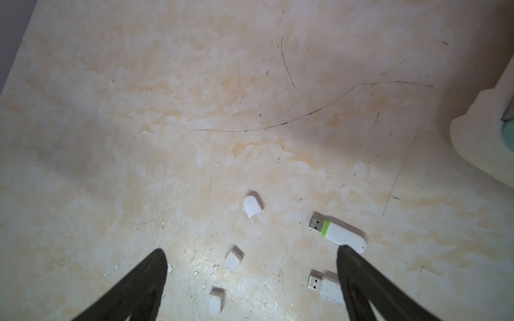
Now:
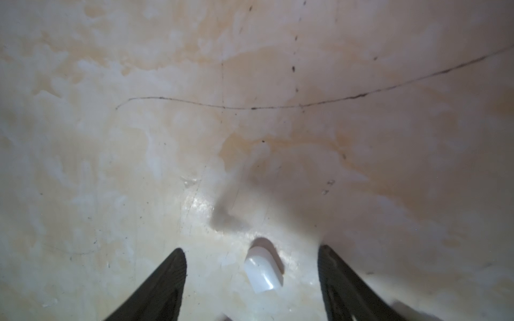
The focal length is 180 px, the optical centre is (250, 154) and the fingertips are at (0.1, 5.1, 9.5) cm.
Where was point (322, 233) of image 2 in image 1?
[278, 183]
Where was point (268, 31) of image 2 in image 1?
[250, 103]
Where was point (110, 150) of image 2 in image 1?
[176, 156]
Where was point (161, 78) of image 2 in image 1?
[206, 121]
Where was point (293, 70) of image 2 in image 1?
[260, 115]
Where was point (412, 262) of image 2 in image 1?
[316, 190]
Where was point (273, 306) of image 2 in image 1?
[259, 230]
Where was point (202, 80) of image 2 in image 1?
[224, 121]
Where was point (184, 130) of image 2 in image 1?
[215, 143]
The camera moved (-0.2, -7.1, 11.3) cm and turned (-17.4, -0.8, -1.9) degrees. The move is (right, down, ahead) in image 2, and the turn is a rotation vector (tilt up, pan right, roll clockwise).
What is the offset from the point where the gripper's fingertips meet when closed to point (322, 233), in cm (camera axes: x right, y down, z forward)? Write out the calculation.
In image 1: (278, 183)
Lens distortion: small
Without the rotation = (278, 183) rotated by (17.4, 0.8, 1.9) degrees = (280, 129)
Shift in y = 129 - 233 = -104 px
Pixels from centre = 129 - 154 = -25 px
Depth = (focal length * move down - pixels from centre * move ahead) / shift = (180 * (-7.1) - (-25) * 11.3) / (-104) = (-1278 - (-282.5)) / (-104) = -995.5 / (-104) = 9.6 cm
Right of the camera ~ 3.8 cm
Down from the camera ~ 3.9 cm
From the fingertips = (right, down, depth) - fingertips = (3.8, 3.9, 9.6) - (0.1, 5.1, 9.5) = (3.7, -1.2, 0.1) cm
Would closing now pinch that exact spot? maybe
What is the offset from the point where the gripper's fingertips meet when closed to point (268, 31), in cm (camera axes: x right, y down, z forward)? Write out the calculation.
In image 1: (250, 103)
Lens distortion: small
Without the rotation = (250, 103) rotated by (17.4, 0.8, 1.9) degrees = (256, 36)
Shift in x = 256 - 268 = -12 px
Pixels from centre = 256 - 250 = 6 px
Depth = (focal length * move right - pixels from centre * move ahead) / shift = (180 * (-0.2) - 6 * 11.3) / (-12) = (-36 - 67.8) / (-12) = -103.8 / (-12) = 8.7 cm
Right of the camera ~ 0.9 cm
Down from the camera ~ -5.5 cm
From the fingertips = (right, down, depth) - fingertips = (0.9, -5.5, 8.7) - (0.1, 5.1, 9.5) = (0.8, -10.6, -0.8) cm
Would closing now pinch that exact spot? no
